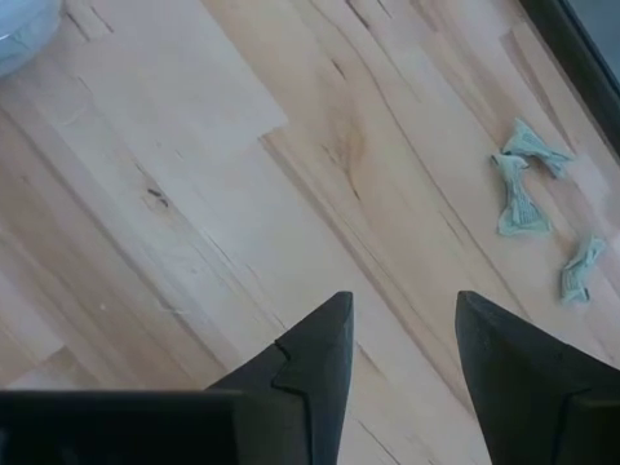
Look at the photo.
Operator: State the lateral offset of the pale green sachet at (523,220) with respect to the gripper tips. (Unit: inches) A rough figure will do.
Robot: right by 3
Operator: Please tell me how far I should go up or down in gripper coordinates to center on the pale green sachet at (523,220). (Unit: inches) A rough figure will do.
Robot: down by 1
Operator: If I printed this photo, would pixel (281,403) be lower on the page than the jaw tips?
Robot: yes
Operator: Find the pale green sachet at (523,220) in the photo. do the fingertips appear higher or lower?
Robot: lower
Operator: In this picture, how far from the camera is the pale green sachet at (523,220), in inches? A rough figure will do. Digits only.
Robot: 10
